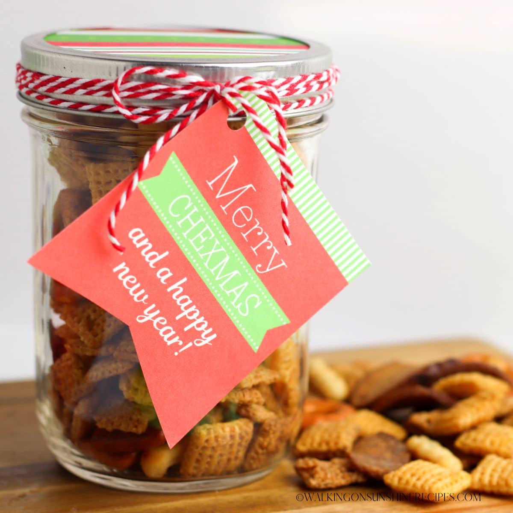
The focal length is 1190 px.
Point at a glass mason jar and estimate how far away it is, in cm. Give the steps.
Pixel: (103, 346)
Edges: (39, 35), (184, 490)
Size in the image = √((184 - 39)² + (490 - 35)²) = 478 px
Actual size ≈ 13.9 cm
Distance = focal length · actual size / size in the image = 1190 · 13.9 / 478 = 34.6 cm
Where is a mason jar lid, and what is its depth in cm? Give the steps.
Pixel: (173, 54)
Edges: (22, 54), (330, 60)
Size in the image = √((330 - 22)² + (60 - 54)²) = 308 px
Actual size ≈ 8.7 cm
Distance = focal length · actual size / size in the image = 1190 · 8.7 / 308 = 33.6 cm
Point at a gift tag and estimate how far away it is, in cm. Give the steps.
Pixel: (208, 262)
Edges: (137, 352), (293, 151)
Size in the image = √((293 - 137)² + (352 - 151)²) = 254 px
Actual size ≈ 7.0 cm
Distance = focal length · actual size / size in the image = 1190 · 7.0 / 254 = 32.8 cm
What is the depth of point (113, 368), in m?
0.34
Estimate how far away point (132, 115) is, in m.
0.32
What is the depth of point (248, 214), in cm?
32.9
